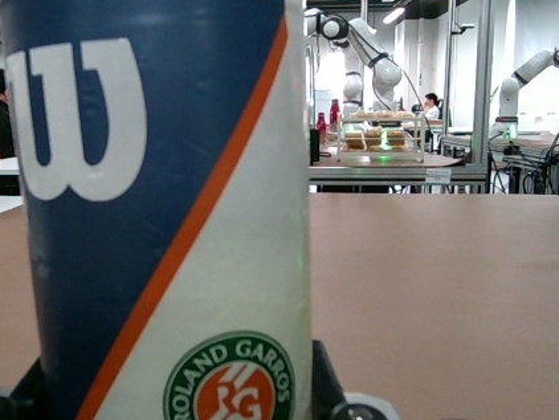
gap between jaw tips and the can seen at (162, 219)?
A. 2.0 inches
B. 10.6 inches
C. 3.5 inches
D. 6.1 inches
C
